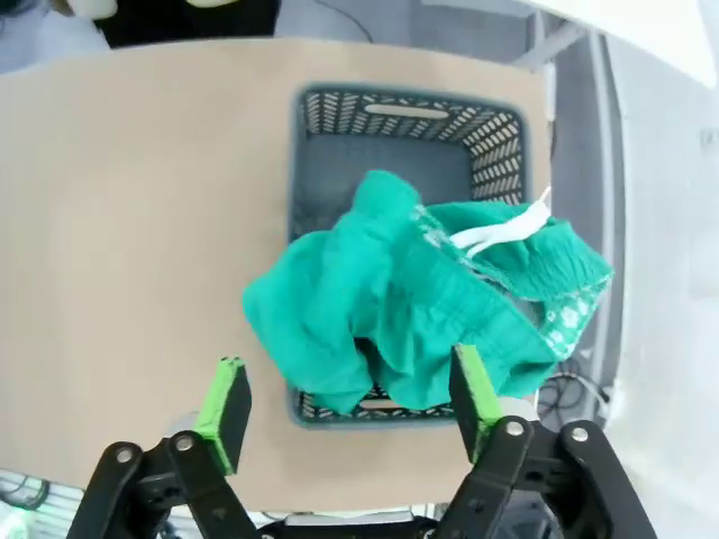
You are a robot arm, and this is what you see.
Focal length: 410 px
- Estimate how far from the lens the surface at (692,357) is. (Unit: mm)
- Roughly 1047 mm.
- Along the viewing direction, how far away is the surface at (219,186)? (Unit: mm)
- Roughly 442 mm.
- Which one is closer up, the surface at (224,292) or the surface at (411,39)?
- The surface at (224,292).
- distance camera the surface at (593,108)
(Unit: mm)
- Roughly 1568 mm.
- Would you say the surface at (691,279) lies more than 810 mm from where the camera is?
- Yes.
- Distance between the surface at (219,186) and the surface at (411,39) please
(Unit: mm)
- Roughly 1238 mm.
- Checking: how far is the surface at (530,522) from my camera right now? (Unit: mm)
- Roughly 1466 mm.
